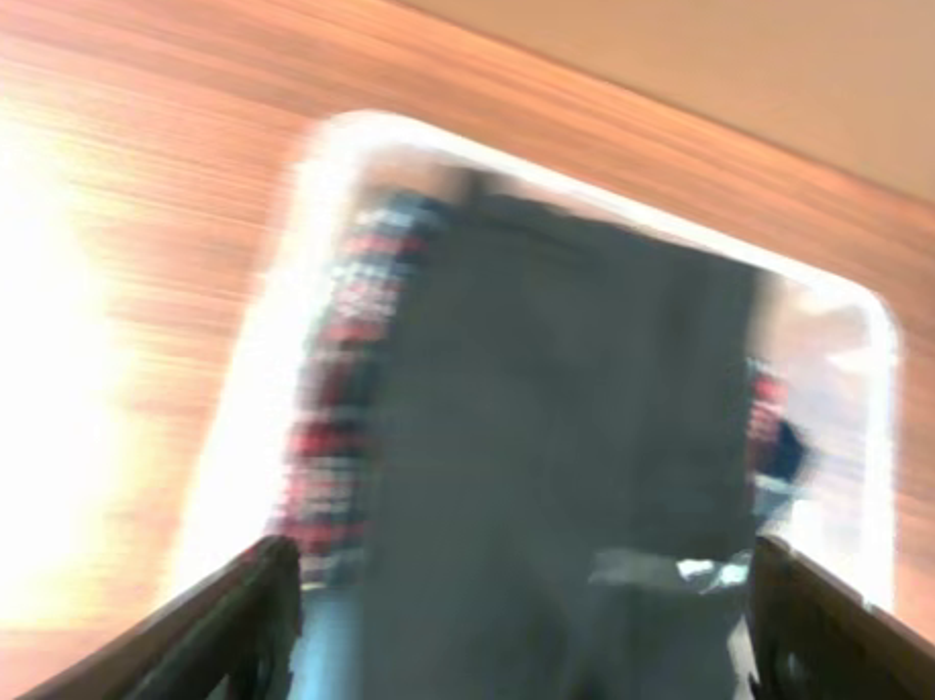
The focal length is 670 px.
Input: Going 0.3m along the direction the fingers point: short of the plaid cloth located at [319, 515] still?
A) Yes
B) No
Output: B)
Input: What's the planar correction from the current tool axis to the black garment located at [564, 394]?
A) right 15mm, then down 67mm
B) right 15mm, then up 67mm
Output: A)
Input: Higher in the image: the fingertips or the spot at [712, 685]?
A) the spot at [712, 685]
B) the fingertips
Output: B)
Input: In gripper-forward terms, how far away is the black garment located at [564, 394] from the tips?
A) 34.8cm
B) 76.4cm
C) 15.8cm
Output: C)
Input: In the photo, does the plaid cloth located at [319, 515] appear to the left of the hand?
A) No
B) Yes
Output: B)
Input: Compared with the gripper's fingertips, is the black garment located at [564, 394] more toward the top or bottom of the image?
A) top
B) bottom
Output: A)
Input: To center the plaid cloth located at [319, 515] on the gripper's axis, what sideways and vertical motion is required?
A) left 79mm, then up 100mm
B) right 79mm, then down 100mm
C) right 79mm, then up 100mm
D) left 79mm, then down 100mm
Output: D)
